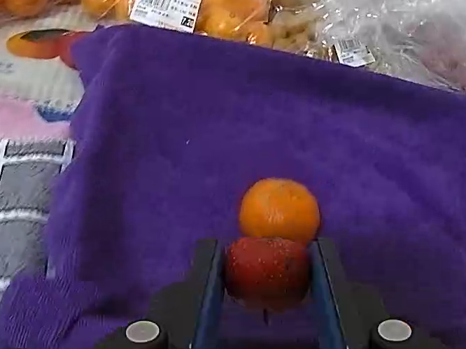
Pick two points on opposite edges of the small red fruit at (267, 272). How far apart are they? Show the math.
Actual size: about 2.0 cm
Edge pixels: (266, 310), (268, 238)
Apparent size = sqrt((268 - 266)^2 + (310 - 238)^2) = 72 px
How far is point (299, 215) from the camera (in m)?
0.212
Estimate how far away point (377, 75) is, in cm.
32.9
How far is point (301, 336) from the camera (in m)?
0.163
